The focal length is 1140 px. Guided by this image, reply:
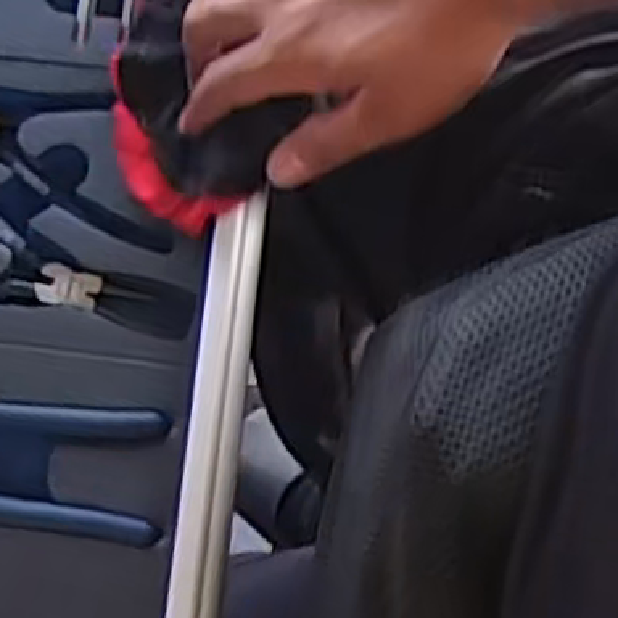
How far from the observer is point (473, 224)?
0.487 m

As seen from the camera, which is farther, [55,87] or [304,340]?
[304,340]

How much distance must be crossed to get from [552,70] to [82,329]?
0.780 ft

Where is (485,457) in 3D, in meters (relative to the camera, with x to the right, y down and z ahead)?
(0.053, 0.045, 0.351)

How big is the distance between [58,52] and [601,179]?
0.276 m

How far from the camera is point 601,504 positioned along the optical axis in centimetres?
30.1

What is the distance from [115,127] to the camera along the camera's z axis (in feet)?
1.778

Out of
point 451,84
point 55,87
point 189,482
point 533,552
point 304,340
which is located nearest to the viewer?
point 533,552

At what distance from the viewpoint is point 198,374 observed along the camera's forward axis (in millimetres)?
507

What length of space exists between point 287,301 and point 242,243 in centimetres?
22.9

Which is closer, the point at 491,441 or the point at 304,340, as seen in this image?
the point at 491,441

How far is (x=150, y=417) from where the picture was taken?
1.670 feet

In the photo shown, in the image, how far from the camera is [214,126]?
504 mm

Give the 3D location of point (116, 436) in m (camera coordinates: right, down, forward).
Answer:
(-0.086, 0.057, 0.507)

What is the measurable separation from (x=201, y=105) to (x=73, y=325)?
11.8 centimetres

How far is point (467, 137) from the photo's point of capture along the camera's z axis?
0.505 m

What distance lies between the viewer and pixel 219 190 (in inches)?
19.56

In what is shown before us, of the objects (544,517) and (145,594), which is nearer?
(544,517)

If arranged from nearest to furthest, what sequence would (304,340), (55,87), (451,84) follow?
(451,84) < (55,87) < (304,340)

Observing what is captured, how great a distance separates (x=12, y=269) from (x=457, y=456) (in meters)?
0.266

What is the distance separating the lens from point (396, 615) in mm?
354

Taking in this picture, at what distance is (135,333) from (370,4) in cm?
18.5

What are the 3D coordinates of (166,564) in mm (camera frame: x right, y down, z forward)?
(-62, 110, 491)
